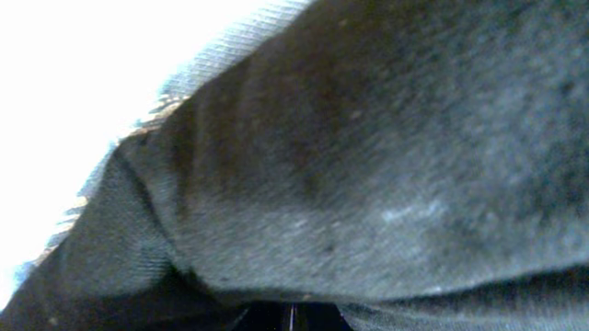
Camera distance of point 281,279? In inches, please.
2.9
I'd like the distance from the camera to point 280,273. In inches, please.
2.9
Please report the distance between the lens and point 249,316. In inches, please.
2.3
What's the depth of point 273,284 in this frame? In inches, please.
2.8
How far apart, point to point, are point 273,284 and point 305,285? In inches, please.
0.3
